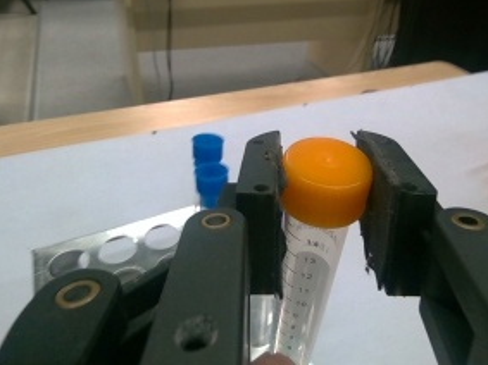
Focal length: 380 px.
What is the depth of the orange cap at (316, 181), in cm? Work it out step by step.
True size ≈ 2.1 cm
Opposite edges: (287, 180), (370, 184)
Apparent size = √((370 − 287)² + (184 − 180)²) = 83 px
Depth = focal length × true size / apparent size = 380 × 2.1 / 83 = 9.6 cm
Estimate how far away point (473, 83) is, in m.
0.622
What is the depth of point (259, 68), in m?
2.261
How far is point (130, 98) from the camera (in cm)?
187.5
